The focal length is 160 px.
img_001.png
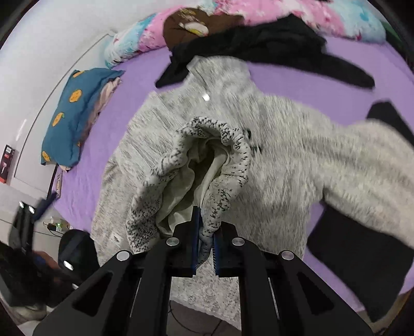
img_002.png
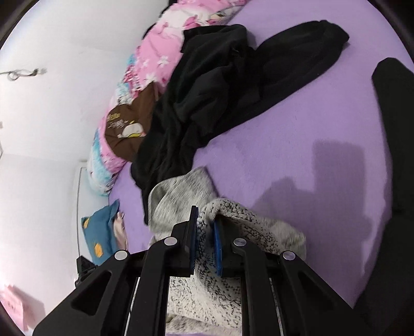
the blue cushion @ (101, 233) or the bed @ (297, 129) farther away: the blue cushion
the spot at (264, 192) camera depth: 23.9 centimeters
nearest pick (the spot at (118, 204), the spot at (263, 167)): the spot at (263, 167)
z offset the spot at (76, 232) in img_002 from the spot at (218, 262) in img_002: 80.1 centimeters
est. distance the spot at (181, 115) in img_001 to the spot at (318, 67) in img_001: 43.1 centimeters
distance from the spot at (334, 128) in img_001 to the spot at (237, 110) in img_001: 19.6 centimeters
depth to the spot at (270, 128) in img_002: 24.0 centimeters
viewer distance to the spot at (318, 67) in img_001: 30.5 centimeters
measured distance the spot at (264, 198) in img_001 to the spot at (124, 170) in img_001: 33.3 centimeters
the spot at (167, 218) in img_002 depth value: 30.0 centimeters
